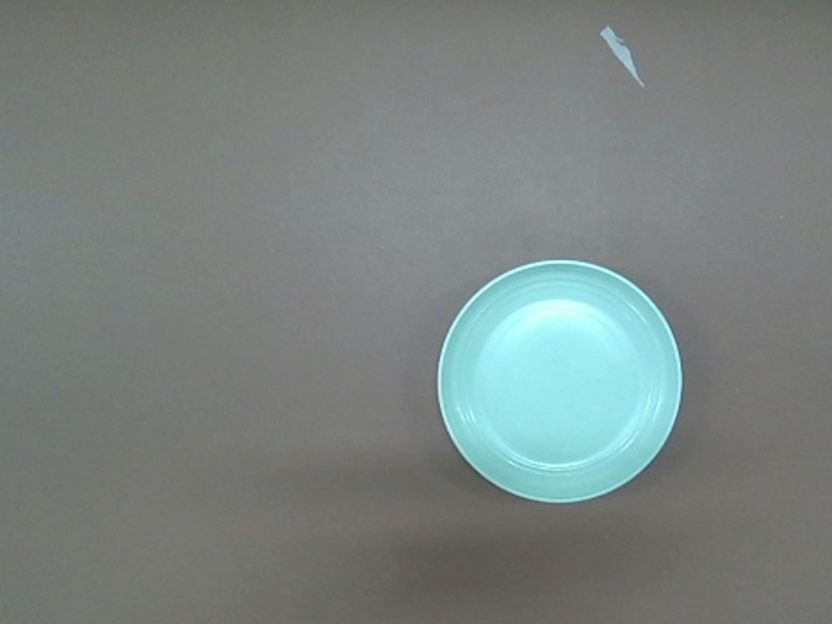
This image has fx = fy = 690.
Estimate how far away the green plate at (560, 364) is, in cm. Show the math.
Actual span ≈ 19.7 cm
Opposite edges: (474, 467), (645, 296)
Span in pixels = √((645 − 474)² + (467 − 296)²) = 242 px
Depth = focal length × actual span / span in pixels = 690 × 19.7 / 242 = 56.2 cm
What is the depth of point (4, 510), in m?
0.592
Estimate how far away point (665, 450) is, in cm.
59.5
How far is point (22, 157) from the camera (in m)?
0.552
